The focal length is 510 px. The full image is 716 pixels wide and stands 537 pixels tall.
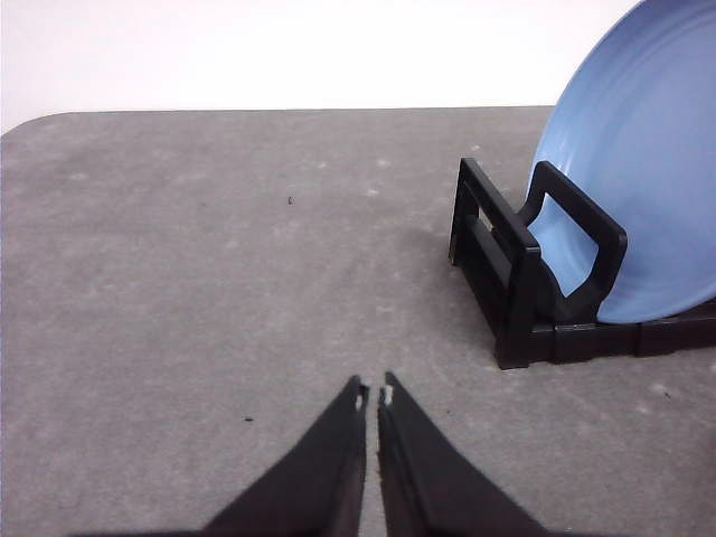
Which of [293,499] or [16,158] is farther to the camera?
[16,158]

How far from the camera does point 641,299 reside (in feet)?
0.907

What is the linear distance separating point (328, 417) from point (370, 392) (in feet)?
0.050

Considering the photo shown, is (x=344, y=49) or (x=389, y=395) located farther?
(x=344, y=49)

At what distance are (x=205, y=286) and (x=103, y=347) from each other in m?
0.075

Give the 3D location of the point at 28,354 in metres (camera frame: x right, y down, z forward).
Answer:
(-0.198, 0.050, 0.294)

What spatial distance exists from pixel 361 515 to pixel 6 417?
0.612ft

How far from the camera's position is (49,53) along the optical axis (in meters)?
0.635

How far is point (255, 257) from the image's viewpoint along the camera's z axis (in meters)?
0.382

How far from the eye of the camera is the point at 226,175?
0.509m

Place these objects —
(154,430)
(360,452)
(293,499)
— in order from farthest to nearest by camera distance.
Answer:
(154,430), (360,452), (293,499)

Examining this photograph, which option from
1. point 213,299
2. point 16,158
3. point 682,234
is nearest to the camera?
point 682,234

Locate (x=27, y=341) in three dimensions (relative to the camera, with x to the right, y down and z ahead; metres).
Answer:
(-0.204, 0.044, 0.302)

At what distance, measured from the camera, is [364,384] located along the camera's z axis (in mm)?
117

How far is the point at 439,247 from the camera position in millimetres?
396

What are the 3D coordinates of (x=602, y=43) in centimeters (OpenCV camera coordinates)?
(15.5, -15.1, 34.4)

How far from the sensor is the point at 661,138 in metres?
0.309

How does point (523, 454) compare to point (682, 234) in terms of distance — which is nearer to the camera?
point (523, 454)

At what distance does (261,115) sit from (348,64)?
0.133 metres

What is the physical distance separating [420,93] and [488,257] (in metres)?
0.447

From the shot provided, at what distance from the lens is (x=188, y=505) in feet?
0.715

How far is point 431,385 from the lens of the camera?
0.276 metres

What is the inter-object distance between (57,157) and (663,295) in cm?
57.8
